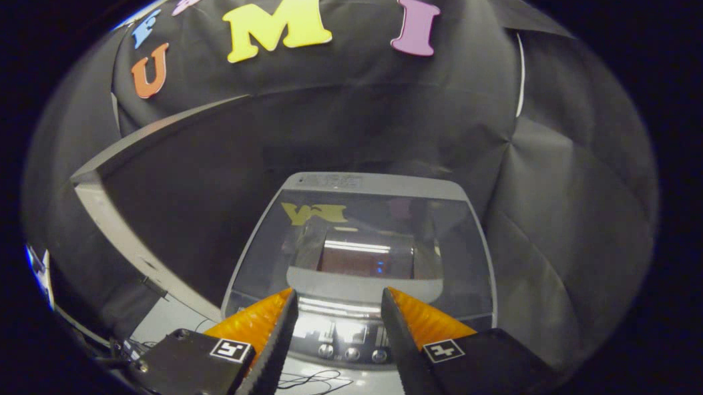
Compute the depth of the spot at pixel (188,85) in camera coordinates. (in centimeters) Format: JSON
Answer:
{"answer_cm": 52.3}
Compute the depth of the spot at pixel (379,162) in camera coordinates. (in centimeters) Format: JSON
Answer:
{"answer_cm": 73.9}
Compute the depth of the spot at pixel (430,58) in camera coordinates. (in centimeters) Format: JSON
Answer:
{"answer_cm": 47.8}
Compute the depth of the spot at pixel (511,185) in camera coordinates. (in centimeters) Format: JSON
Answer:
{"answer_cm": 56.4}
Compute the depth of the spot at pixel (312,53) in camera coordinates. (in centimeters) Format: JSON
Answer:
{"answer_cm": 48.5}
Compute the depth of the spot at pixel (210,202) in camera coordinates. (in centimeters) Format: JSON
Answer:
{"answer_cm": 26.7}
